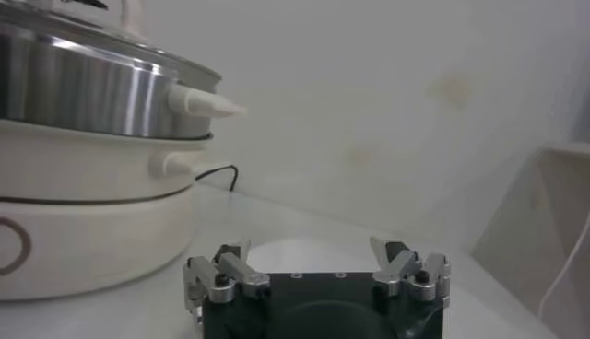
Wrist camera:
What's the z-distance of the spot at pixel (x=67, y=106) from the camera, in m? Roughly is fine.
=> 0.22 m
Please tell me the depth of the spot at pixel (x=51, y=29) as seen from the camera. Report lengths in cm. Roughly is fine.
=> 21 cm
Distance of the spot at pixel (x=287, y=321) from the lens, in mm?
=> 129 mm
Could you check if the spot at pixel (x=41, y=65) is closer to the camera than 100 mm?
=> No
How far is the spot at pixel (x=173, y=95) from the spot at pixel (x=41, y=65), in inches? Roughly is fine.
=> 3 in
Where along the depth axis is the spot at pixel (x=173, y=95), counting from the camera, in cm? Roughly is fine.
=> 26 cm
